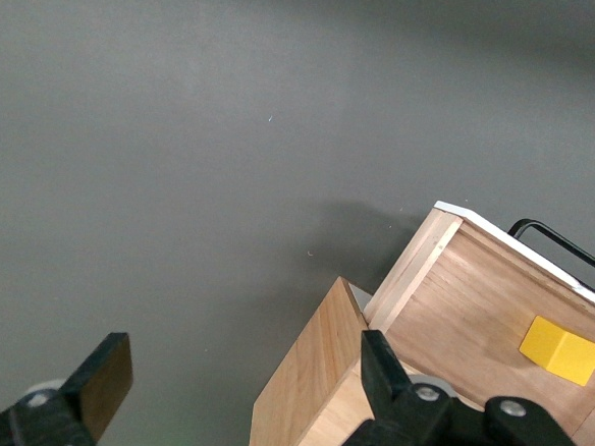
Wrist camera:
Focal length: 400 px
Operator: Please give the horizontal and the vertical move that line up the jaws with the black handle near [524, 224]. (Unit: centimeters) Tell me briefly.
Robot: Translate 27.9 cm right and 2.2 cm up.
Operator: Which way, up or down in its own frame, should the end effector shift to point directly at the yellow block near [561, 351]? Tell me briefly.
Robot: You'd move down.
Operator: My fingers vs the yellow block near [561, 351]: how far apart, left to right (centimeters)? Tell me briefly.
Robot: Should be 32.5 cm right.
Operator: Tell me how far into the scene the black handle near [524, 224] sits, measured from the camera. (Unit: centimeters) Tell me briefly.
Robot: 41.8 cm.
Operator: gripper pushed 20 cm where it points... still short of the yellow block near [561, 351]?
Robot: Yes
